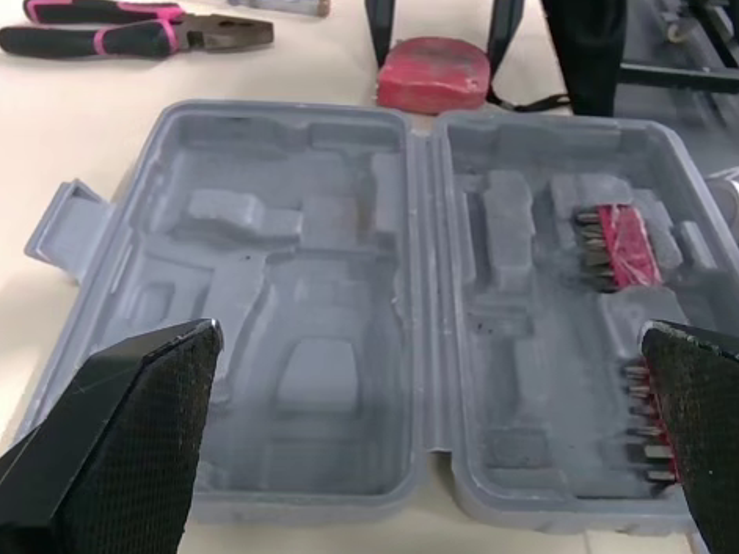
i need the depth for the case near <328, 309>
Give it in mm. The camera is 234 mm from the case near <328, 309>.
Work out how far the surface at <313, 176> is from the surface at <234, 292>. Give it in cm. Just about 8.0 cm.
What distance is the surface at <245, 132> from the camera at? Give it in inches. It's about 11.7 in away.
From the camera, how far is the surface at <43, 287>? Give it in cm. About 24.0 cm.
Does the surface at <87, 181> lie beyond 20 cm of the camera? Yes
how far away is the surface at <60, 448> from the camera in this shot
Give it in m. 0.062 m.
